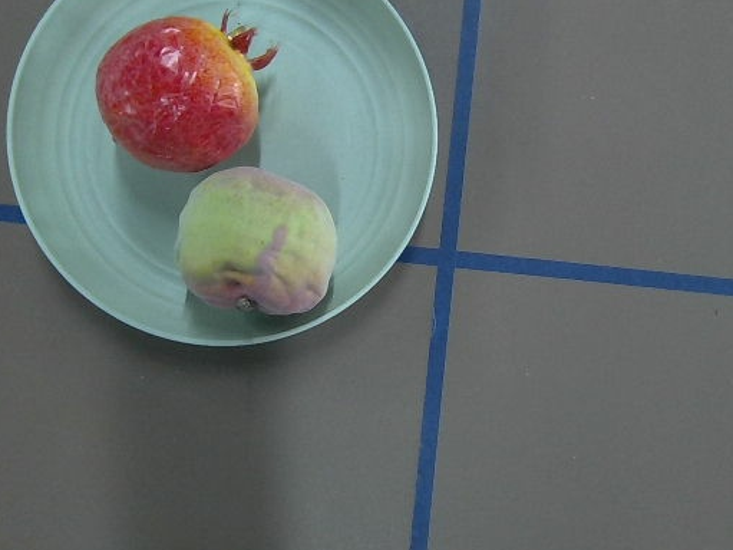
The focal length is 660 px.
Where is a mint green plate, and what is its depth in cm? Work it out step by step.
Position in the image: (349, 124)
Edges: (7, 135), (436, 135)
Apparent size = 436 - 7 = 429 px
True size: about 22.9 cm
Depth = focal length * true size / apparent size = 660 * 22.9 / 429 = 35.2 cm
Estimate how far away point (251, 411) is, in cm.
37.4
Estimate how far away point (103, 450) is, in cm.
36.9
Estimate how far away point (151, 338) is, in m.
0.373
